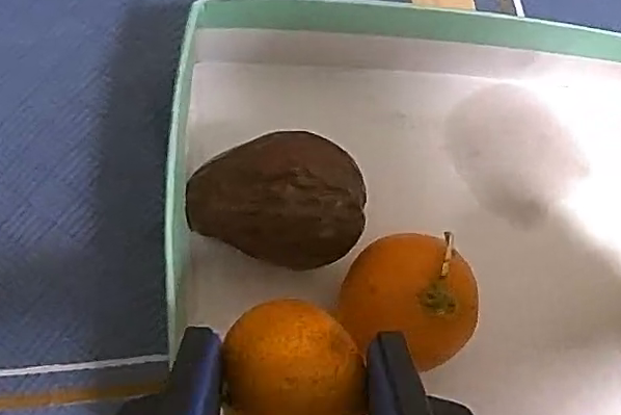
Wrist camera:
Is the brown avocado wider than 3.2 inches across? Format: JSON
Answer: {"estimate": false}
To place the brown avocado at the orange near [292, 378], would a person move it down or up in the picture? Format: JSON
Answer: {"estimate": "down"}
